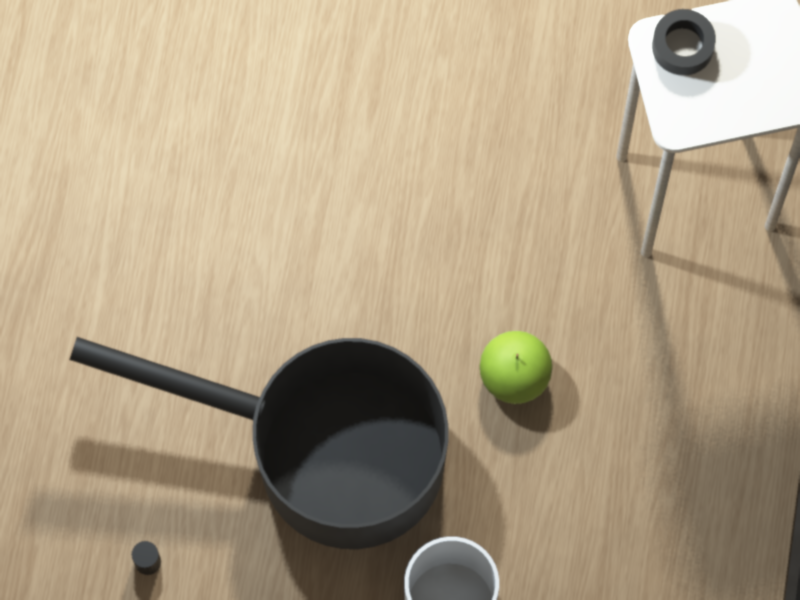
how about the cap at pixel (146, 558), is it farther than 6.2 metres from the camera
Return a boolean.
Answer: false
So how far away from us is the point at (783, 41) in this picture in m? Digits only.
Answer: 2.53
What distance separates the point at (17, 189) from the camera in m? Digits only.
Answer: 2.81
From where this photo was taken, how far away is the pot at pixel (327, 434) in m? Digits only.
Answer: 2.74
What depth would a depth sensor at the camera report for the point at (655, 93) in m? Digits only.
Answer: 2.52
